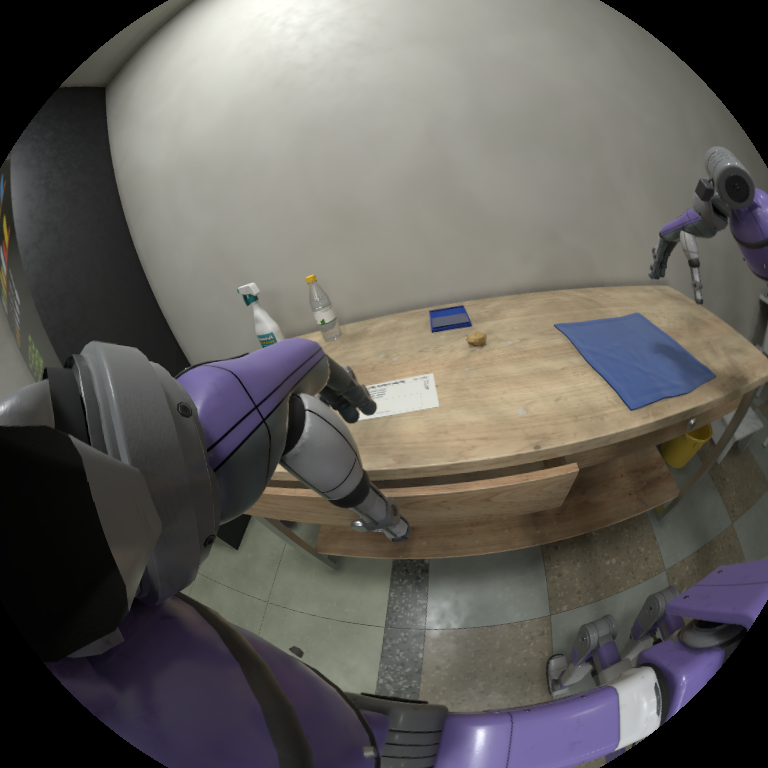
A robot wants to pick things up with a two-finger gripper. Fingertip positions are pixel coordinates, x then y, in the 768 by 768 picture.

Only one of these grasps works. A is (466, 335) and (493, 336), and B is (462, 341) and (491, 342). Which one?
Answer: B

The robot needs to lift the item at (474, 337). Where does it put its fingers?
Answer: [[464, 341], [489, 344]]

